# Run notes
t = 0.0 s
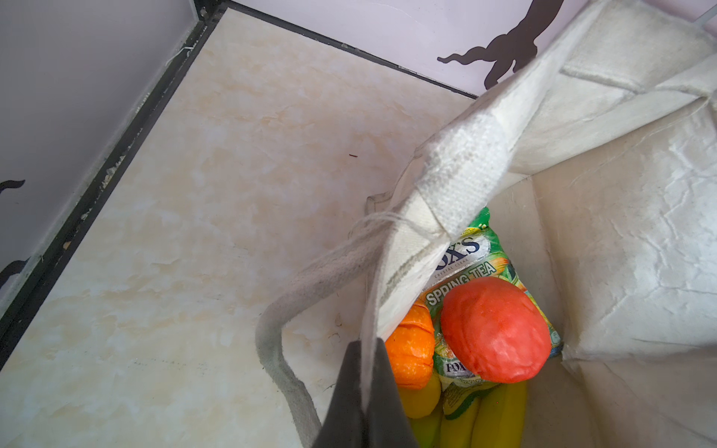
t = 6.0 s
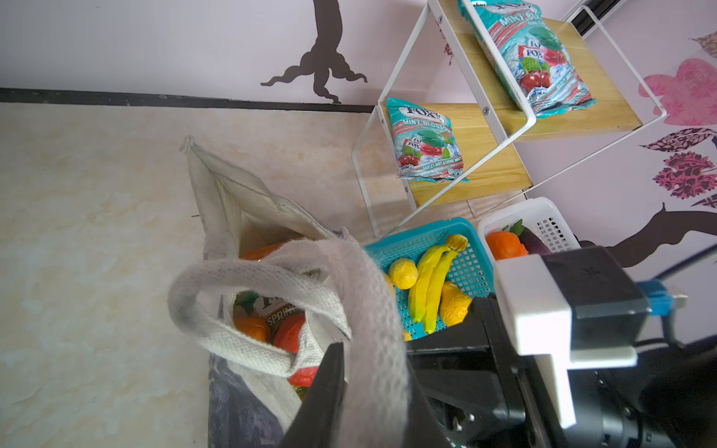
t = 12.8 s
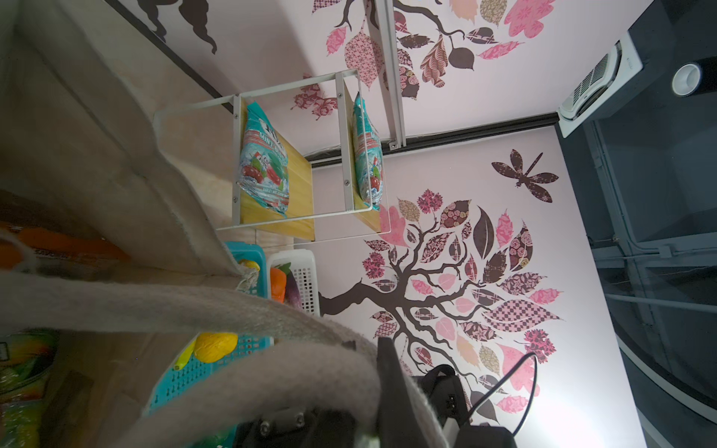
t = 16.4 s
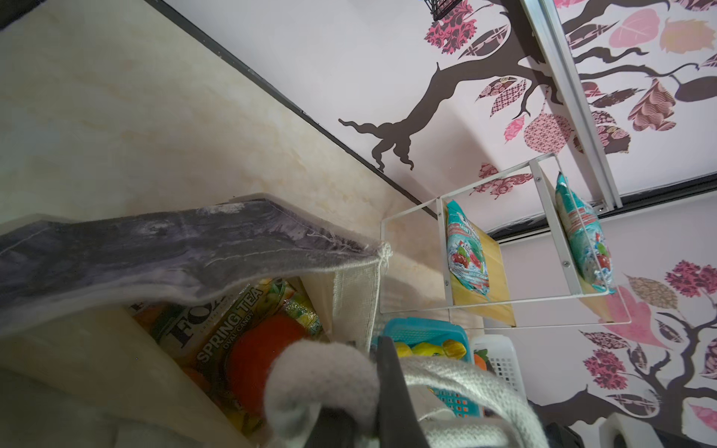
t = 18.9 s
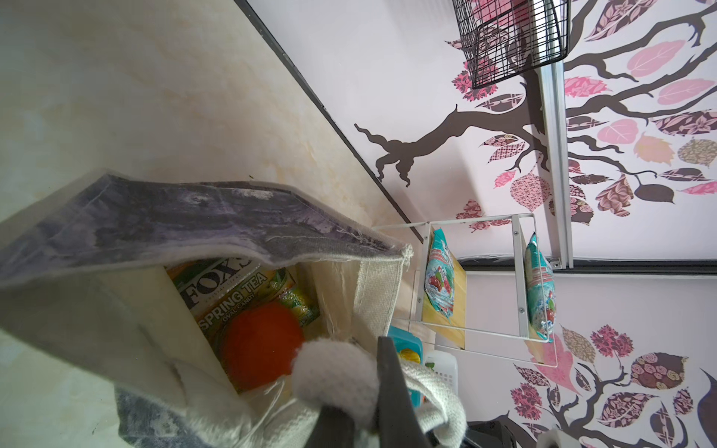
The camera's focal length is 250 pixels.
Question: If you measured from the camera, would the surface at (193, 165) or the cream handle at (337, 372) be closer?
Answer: The cream handle at (337, 372)

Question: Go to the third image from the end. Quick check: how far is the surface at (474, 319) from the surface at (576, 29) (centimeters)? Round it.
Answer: 73 centimeters

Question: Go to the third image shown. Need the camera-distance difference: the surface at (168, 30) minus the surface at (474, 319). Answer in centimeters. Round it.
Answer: -30 centimeters

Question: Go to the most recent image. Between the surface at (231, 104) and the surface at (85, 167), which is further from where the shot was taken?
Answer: The surface at (231, 104)

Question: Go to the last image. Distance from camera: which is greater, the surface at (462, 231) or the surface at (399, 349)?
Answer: The surface at (462, 231)

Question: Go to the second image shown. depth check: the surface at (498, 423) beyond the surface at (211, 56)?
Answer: No

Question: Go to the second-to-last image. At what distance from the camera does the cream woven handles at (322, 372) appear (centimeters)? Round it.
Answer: 7 centimeters

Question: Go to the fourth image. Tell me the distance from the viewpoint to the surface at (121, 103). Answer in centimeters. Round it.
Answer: 32 centimeters

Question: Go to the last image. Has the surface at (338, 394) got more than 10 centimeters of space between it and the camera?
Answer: No

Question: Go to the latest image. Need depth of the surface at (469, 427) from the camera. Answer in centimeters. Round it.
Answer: 27 centimeters

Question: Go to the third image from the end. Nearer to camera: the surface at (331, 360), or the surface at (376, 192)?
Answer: The surface at (331, 360)

